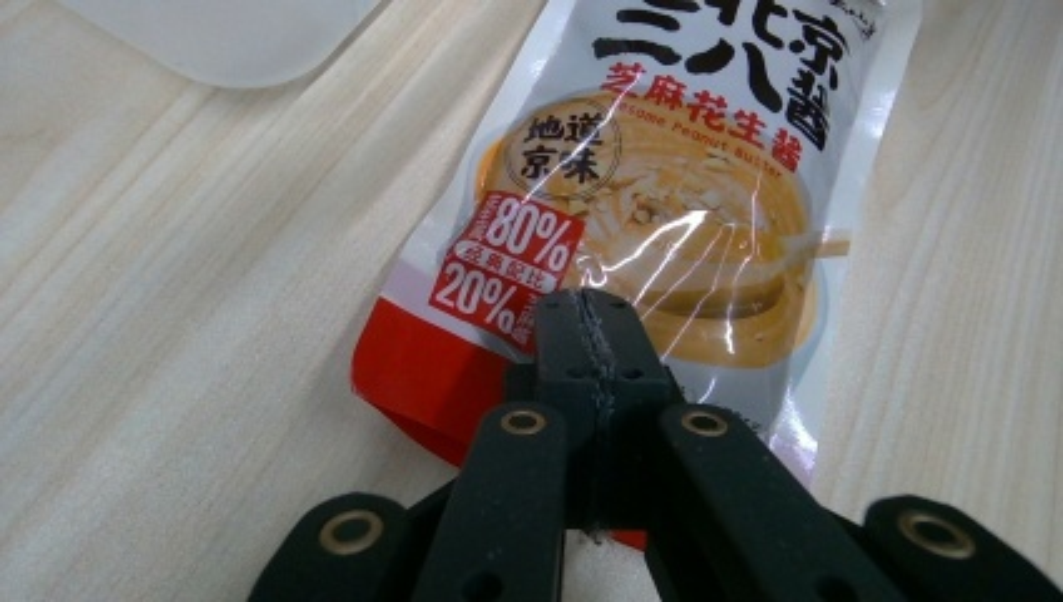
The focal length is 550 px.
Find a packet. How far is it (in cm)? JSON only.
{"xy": [663, 176], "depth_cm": 11.1}
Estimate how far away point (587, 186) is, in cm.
11.0
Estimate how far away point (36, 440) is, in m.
0.095
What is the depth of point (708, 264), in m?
0.100
